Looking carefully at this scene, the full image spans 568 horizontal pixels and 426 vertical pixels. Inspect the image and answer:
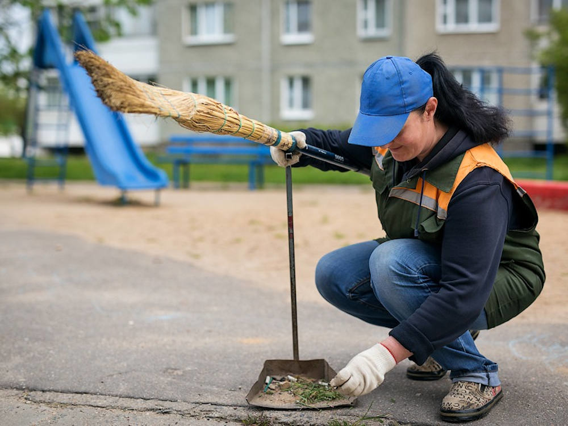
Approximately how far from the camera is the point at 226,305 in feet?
14.1

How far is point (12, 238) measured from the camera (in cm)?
654

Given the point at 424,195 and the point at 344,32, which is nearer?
the point at 424,195

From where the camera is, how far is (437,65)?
2385 mm

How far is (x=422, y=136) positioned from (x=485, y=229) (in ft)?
1.26

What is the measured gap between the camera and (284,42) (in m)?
22.3

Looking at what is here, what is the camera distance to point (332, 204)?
343 inches

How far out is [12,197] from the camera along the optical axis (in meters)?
10.5

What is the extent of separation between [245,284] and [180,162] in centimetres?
817

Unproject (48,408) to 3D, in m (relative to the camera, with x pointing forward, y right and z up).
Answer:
(2.62, -0.91, -0.75)

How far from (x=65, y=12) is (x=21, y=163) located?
7429 millimetres

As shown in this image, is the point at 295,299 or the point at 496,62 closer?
the point at 295,299

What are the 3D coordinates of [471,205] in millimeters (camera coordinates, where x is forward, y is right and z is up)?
(2223, 612, 25)

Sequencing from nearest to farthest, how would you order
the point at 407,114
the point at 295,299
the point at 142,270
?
the point at 407,114 < the point at 295,299 < the point at 142,270

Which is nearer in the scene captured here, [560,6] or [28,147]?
[28,147]

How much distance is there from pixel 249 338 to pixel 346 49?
19.3 metres

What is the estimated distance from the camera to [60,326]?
3752 millimetres

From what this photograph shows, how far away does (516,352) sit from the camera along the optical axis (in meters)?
3.30

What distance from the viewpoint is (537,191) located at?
7.70 meters

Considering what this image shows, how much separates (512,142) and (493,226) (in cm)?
1963

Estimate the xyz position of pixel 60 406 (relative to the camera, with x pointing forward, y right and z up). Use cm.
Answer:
(265, -87, -75)

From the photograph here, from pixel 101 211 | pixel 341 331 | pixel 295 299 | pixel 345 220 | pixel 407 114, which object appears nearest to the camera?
pixel 407 114

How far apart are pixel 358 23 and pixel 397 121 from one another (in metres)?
20.4
